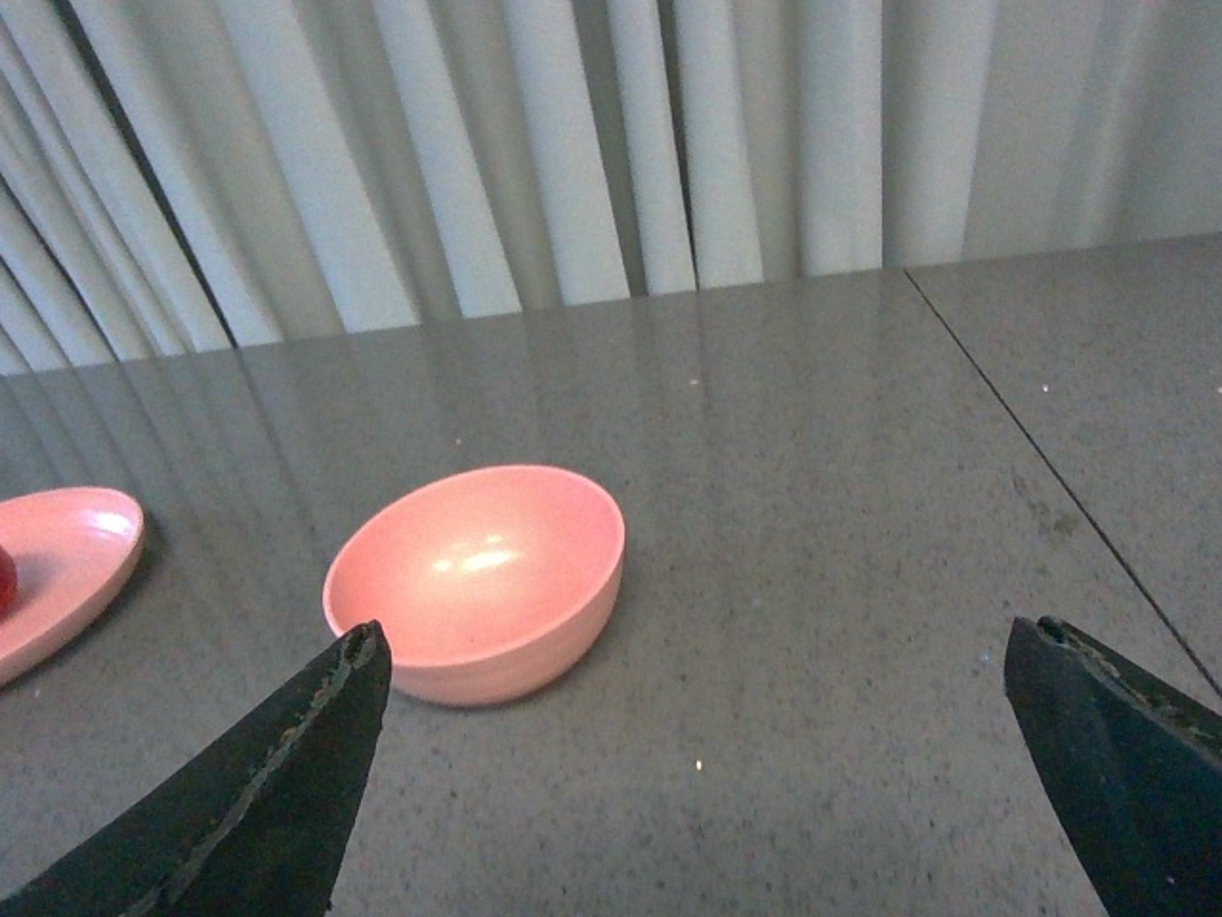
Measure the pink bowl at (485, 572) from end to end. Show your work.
Actual span ~ 13.0 cm
Endpoints: (325, 585), (617, 585)
Apparent span = 617 - 325 = 292 px
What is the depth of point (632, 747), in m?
0.306
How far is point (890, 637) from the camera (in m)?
0.335
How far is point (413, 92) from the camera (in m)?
0.634
